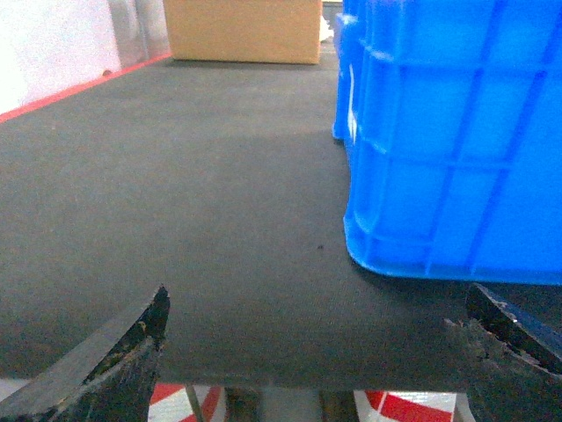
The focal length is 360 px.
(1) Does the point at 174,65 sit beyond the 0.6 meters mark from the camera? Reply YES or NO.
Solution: YES
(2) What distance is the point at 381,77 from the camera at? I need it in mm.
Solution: Estimated at 186 millimeters.
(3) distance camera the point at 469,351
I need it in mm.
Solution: Maybe 94 millimeters.
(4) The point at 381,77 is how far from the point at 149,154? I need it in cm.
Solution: approx 33.5 centimeters
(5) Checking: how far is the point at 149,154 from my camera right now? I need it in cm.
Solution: That's 44.3 centimeters.
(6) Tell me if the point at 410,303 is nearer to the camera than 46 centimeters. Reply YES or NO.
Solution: YES
